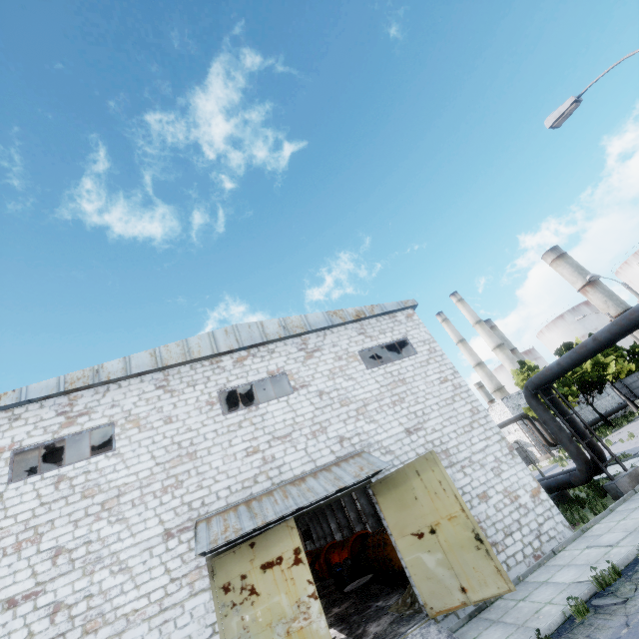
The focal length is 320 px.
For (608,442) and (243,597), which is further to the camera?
(608,442)

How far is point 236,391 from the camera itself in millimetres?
17516

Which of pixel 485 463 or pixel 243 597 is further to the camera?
pixel 485 463

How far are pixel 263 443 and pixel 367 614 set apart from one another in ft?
27.5

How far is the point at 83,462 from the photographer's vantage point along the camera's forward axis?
1035 centimetres

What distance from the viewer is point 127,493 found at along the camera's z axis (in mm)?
10047

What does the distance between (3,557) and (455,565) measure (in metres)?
12.6

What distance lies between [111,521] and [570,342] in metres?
53.2

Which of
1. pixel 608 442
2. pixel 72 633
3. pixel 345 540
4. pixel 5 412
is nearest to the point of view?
pixel 72 633

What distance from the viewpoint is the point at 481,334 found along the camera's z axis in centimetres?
6544

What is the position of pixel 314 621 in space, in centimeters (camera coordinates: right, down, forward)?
(-14, 761, 805)

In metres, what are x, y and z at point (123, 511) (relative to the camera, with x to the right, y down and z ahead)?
(-5.99, 5.87, 9.76)

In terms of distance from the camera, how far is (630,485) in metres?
12.7

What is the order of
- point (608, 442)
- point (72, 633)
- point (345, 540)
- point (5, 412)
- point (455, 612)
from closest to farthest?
point (72, 633) < point (455, 612) < point (5, 412) < point (345, 540) < point (608, 442)

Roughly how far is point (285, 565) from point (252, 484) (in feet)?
8.86

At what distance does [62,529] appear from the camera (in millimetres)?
9258

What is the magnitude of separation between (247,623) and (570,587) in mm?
8502

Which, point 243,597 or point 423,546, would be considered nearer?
point 243,597

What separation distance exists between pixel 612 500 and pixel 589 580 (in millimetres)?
7781

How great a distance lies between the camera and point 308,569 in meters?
8.56

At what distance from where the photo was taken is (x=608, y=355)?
38.4 metres

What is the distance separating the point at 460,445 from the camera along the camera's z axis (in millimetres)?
12961

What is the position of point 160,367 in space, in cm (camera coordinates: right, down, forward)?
(-624, 190, 1252)
